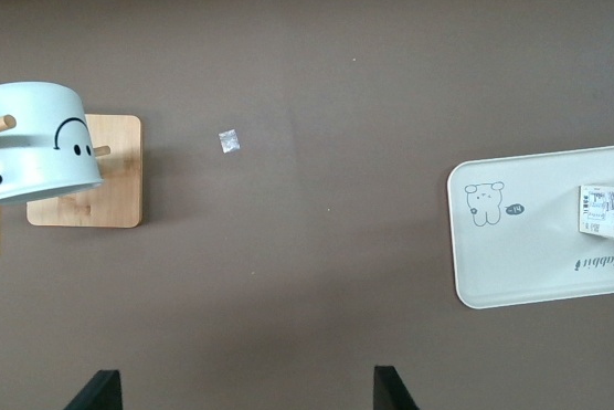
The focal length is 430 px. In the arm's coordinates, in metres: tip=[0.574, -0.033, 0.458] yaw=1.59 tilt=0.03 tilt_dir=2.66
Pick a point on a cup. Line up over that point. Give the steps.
Cup: at (42, 158)
Spot straight below the gripper: (266, 239)
Offset right in the image ≈ -0.172 m
Offset up in the image ≈ 0.100 m
Image right, in the arm's axes = (cos(yaw), sin(yaw)) = (cos(1.59), sin(1.59)) = (-0.019, 1.000)
Image up, in the arm's axes = (-sin(yaw), cos(yaw)) = (-1.000, -0.019)
Move = offset right × image right + offset up × image up = -0.172 × (-0.019, 1.000) + 0.100 × (-1.000, -0.019) = (-0.097, -0.174) m
New position = tip + move = (0.574, -0.033) + (-0.097, -0.174) = (0.477, -0.207) m
Length of the move = √((-0.097)² + (-0.174)²) = 0.199 m
Lined up before the move (within 0.02 m)? 0.199 ≥ 0.02, so no
